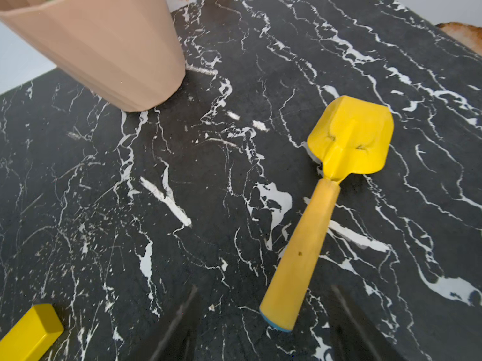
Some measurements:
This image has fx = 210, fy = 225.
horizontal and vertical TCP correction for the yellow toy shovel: right: 3 inches, up: 1 inch
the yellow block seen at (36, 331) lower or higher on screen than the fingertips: lower
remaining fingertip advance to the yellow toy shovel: 4 inches
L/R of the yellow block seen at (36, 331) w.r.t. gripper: left
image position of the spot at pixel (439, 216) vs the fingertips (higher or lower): higher
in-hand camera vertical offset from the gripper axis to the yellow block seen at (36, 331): down: 4 inches
